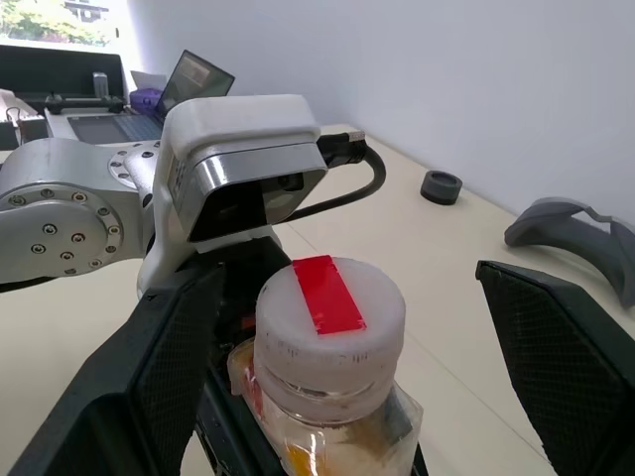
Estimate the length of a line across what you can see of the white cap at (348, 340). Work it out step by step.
Real size ≈ 3.5 cm
Edges: (256, 336), (402, 343)
Apparent size = √((402 − 256)² + (343 − 336)²) = 146 px
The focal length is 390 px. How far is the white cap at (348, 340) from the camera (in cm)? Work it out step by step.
Depth = focal length × real size ÷ apparent size = 390 × 3.5 ÷ 146 = 9.3 cm
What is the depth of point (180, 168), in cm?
10.9
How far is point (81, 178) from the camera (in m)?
0.185
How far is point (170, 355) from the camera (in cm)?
6.8
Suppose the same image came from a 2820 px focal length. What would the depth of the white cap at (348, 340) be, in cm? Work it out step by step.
Depth = focal length × real size ÷ apparent size = 2820 × 3.5 ÷ 146 = 67.6 cm
